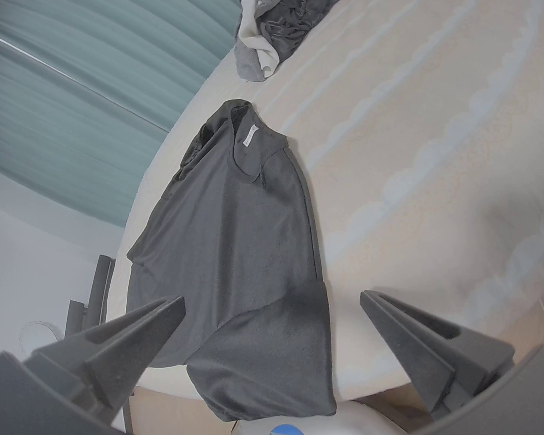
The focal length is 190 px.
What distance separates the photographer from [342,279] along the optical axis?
4.50 inches

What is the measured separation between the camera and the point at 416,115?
106 millimetres

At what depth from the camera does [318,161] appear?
0.159m

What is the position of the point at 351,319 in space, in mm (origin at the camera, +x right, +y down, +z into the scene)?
(46, 60, 102)

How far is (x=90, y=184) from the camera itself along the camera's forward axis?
159.1cm

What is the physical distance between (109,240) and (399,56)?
2.970 m

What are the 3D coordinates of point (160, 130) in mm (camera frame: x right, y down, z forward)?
(-993, -763, 1464)

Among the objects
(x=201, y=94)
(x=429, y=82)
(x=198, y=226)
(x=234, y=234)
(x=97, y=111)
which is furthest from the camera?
(x=97, y=111)

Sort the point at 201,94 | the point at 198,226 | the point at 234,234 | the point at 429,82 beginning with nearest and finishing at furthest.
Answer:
the point at 429,82 → the point at 234,234 → the point at 198,226 → the point at 201,94

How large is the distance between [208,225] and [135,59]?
1688mm

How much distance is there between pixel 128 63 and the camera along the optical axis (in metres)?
0.980

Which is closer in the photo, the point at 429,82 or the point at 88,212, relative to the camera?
the point at 429,82

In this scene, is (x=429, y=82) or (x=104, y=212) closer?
(x=429, y=82)

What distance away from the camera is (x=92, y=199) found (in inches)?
68.20

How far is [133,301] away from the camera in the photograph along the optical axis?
0.424 m

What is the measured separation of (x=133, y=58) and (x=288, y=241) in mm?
1804

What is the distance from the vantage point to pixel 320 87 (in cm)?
19.1

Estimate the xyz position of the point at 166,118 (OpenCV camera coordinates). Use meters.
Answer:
(-0.913, -0.841, 1.409)

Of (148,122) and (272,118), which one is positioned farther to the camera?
(148,122)

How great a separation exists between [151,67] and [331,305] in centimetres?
180.6

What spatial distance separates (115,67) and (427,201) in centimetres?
193.2

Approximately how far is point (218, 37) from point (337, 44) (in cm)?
147.2

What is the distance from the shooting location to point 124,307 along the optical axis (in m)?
0.507
